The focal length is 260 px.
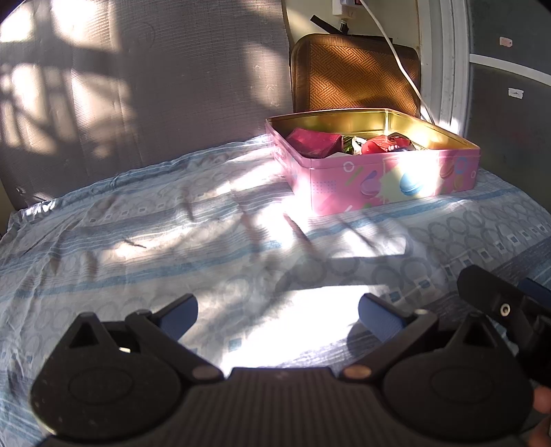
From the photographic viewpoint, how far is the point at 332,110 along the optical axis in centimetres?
52.2

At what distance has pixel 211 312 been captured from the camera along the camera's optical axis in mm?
201

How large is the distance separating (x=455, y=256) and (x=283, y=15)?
535 millimetres

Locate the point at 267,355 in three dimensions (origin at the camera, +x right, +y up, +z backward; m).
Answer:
(-0.010, -0.085, -0.168)

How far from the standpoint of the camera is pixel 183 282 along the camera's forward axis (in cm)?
23.0

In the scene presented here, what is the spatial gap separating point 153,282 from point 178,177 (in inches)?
10.97

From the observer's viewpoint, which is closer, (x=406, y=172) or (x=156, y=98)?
(x=406, y=172)

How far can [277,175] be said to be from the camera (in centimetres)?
41.3

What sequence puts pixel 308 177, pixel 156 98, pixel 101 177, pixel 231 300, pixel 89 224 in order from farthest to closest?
pixel 101 177
pixel 156 98
pixel 89 224
pixel 308 177
pixel 231 300

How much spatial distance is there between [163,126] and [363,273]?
0.477 m

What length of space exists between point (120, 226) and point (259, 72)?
1.313 ft

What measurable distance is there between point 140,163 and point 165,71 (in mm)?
209

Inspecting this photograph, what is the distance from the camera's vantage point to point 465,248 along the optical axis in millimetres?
229

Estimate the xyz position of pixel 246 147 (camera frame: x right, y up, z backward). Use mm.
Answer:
(-73, 184, -515)

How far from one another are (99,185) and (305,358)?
0.550 metres

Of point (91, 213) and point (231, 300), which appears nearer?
point (231, 300)

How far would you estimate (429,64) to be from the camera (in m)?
0.487

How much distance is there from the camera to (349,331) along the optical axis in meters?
0.176

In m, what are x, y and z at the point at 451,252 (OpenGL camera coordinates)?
(0.179, -0.019, -0.226)

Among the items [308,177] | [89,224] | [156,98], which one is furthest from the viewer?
[156,98]

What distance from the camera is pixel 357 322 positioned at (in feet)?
0.597

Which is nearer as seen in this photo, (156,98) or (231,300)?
(231,300)

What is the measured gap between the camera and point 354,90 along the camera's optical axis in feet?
1.661
